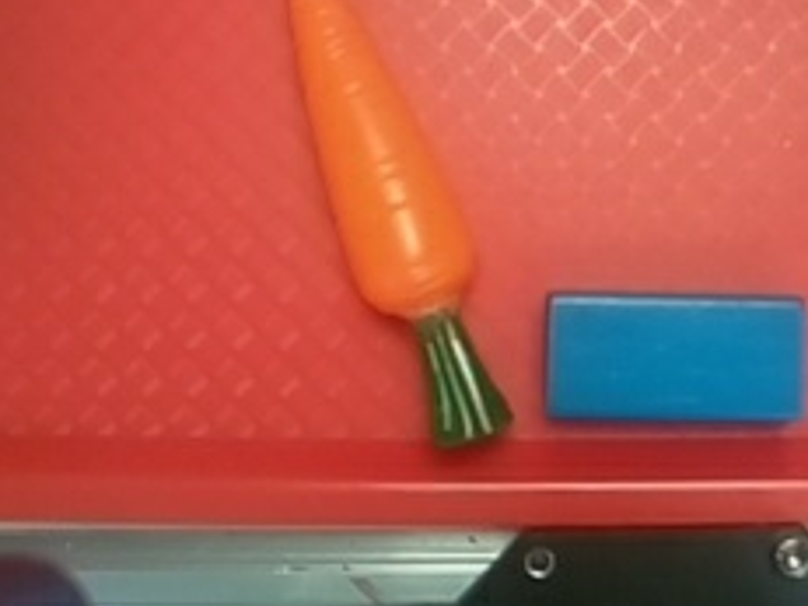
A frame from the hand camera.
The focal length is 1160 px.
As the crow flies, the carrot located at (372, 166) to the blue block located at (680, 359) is 85 mm.
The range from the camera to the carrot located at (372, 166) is 273 mm.
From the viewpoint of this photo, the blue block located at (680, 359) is 272 mm away.
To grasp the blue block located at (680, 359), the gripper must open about 30 mm.
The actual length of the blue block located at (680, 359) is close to 61 mm.
